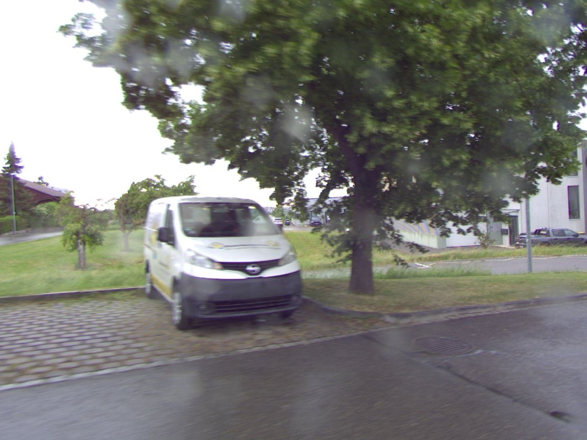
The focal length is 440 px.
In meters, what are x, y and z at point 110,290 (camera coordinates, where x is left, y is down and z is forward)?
(3.46, 1.28, 8.47)

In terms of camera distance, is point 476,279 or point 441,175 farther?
point 476,279

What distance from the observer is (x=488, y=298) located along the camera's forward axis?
282 inches

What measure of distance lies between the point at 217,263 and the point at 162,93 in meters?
2.40

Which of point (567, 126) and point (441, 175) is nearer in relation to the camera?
point (441, 175)

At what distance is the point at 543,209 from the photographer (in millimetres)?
35747

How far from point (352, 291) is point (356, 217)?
131 centimetres

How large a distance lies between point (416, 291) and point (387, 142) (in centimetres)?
372

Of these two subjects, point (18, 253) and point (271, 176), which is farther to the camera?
point (18, 253)

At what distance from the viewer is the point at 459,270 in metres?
12.3

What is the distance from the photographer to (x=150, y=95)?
620 cm

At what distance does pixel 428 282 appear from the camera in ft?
31.2

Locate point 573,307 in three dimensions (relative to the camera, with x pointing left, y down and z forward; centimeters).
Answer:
(-463, 139, 718)

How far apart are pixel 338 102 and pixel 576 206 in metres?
37.6

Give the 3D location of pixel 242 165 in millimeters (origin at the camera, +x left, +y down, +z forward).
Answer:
(708, -727, 6109)

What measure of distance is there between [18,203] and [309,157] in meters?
67.0

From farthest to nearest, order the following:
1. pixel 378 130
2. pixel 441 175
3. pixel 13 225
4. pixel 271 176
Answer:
pixel 13 225 > pixel 271 176 > pixel 441 175 > pixel 378 130

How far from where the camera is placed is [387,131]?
17.0 ft

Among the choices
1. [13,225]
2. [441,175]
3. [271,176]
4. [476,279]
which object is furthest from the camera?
[13,225]

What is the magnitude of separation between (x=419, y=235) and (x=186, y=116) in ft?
120

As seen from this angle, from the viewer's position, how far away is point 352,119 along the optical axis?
5.24 m

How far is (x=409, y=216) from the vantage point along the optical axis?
880 centimetres

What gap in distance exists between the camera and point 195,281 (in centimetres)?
543
